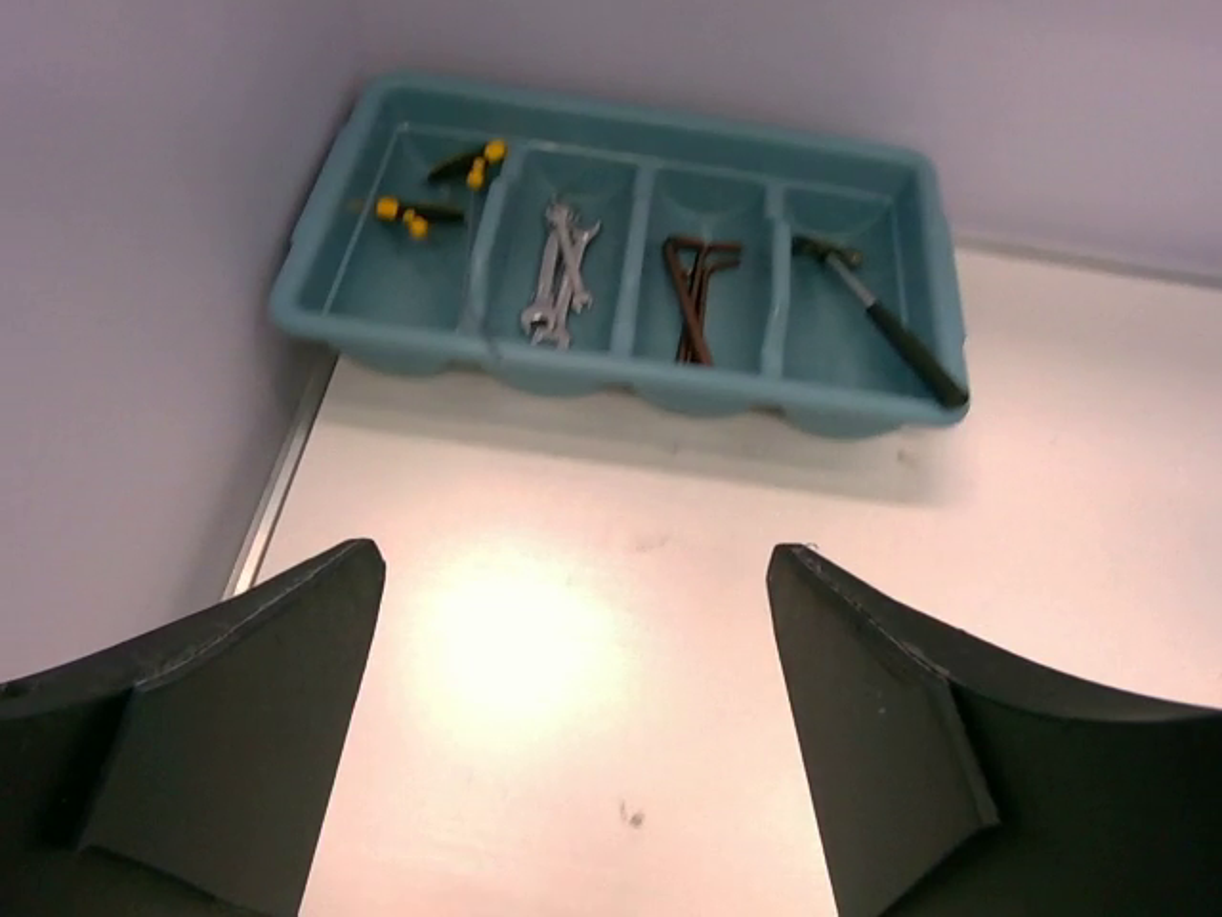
Operator: I need the actual distance from the teal tray located at (x=401, y=304) to the hammer located at (x=842, y=258), not the on-screen one.
Robot: 384 mm
Operator: The teal tray located at (x=401, y=304) length?
Robot: 504 mm
Operator: Estimate how far from the lens the teal tray located at (x=401, y=304) is.
Robot: 611 mm
